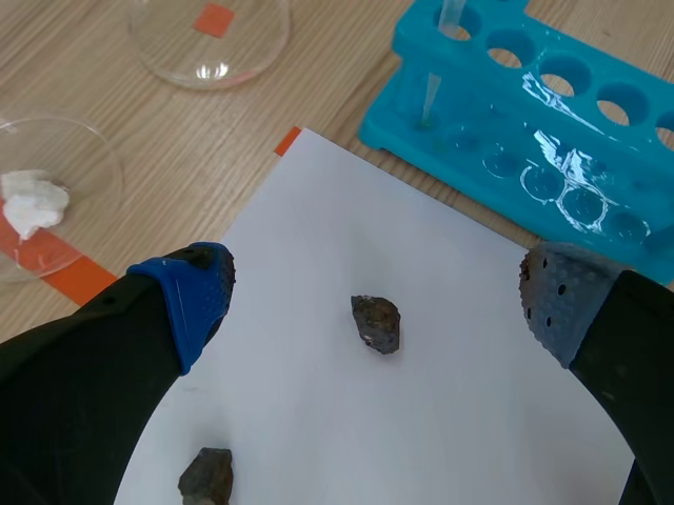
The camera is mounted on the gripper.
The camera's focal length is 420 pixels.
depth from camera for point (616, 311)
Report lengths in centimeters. 8.2 cm
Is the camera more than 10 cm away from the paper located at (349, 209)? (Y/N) Y
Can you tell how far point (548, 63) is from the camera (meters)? 0.150 m
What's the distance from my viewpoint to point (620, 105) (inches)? 5.9 in
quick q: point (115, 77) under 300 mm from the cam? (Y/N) Y
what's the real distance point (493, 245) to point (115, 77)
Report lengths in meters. 0.223 m
